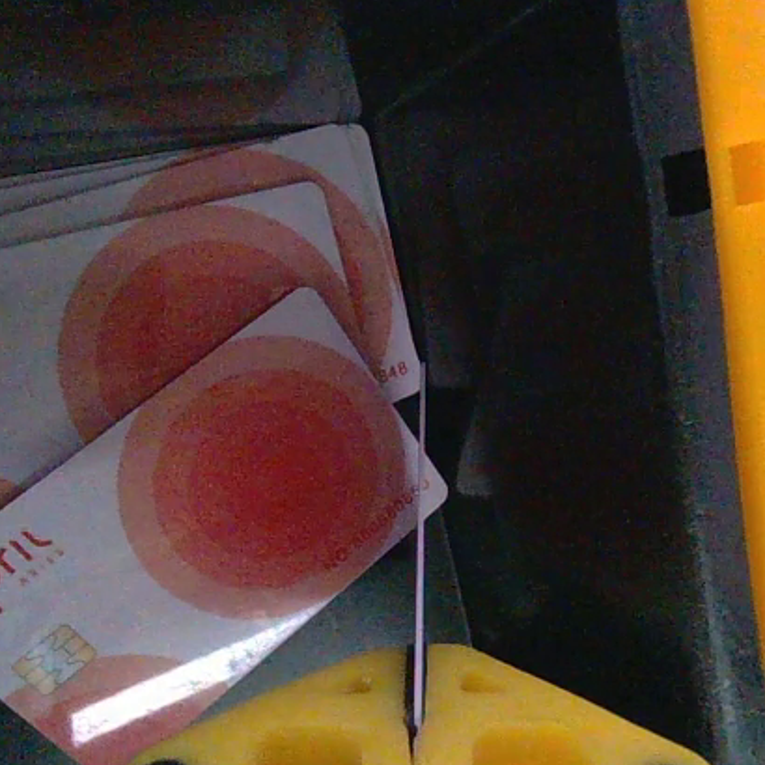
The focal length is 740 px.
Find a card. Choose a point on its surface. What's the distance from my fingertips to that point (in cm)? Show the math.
Where the fingertips would meet: at (415, 641), depth ≈ 9.5 cm
Card: at (142, 575), depth ≈ 12.9 cm
Forward = object depth − fingertip depth = 12.9 − 9.5 = 3.4 cm
Right of the fingertips ≈ -4.8 cm
Down from the fingertips ≈ -0.1 cm
Total distance = √(forward² + right² + down²) = √(3.4² + (-4.8)² + (-0.1)²) = 5.9 cm
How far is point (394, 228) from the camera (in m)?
0.141
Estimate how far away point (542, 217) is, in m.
0.100
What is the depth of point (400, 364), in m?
0.145
